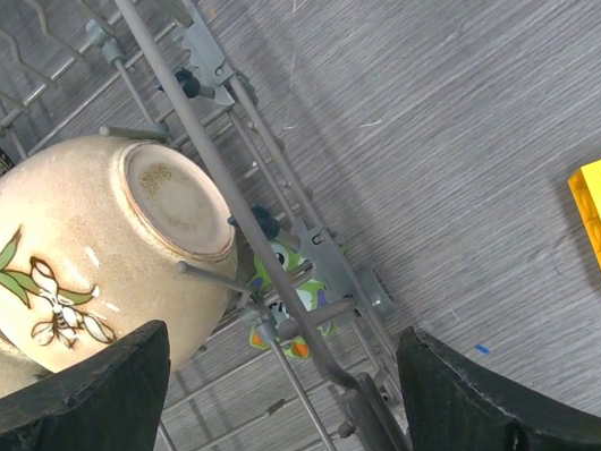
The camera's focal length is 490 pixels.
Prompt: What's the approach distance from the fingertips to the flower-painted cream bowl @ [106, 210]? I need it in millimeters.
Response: That'd be 53 mm.

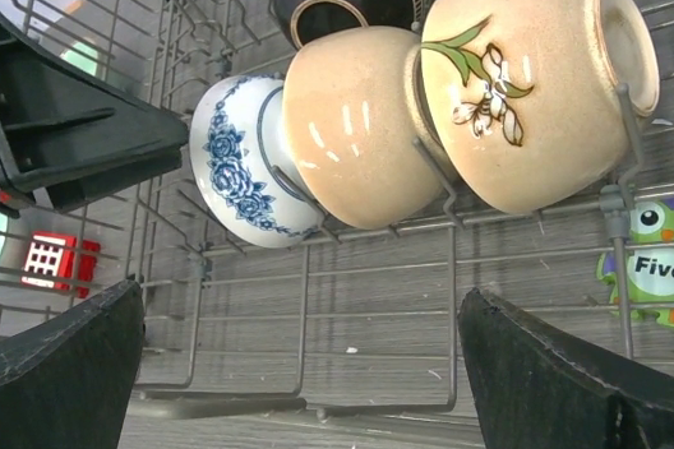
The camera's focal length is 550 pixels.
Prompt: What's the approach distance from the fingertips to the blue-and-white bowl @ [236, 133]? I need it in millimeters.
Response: That'd be 167 mm.

